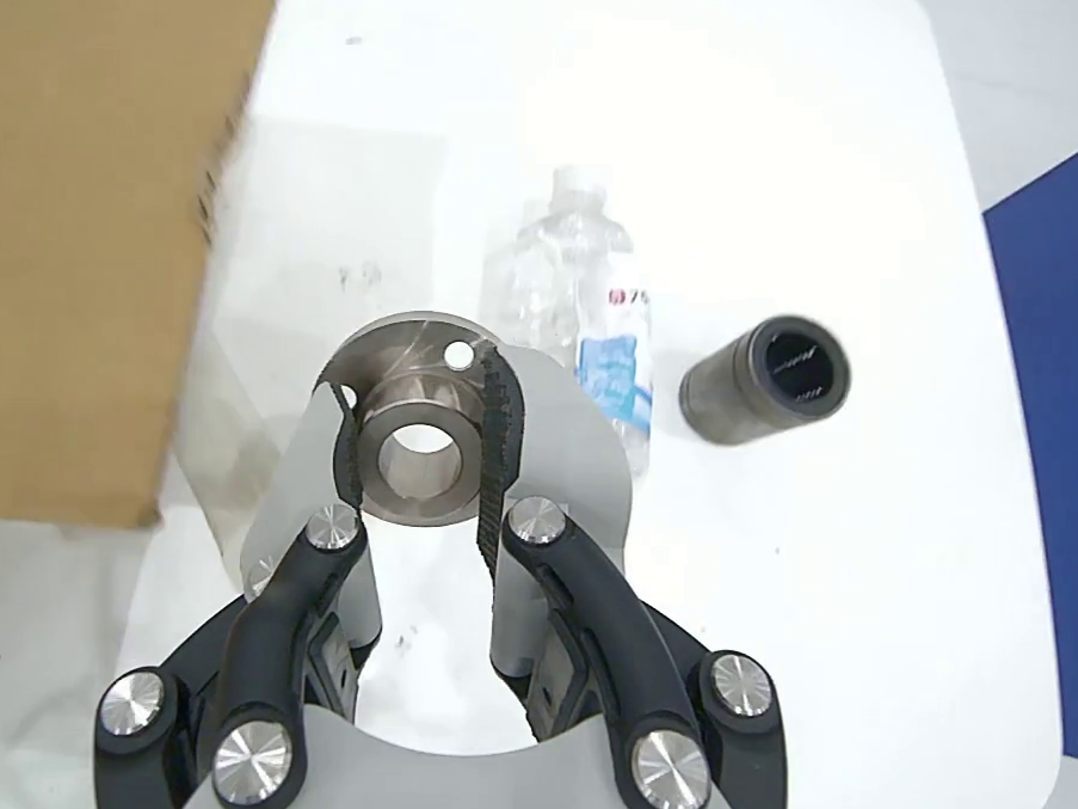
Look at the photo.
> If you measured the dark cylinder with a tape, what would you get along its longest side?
From one end to the other, the dark cylinder is roughly 8.3 centimetres.
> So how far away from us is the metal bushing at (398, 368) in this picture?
From the lens, the metal bushing at (398, 368) is about 11.6 centimetres away.
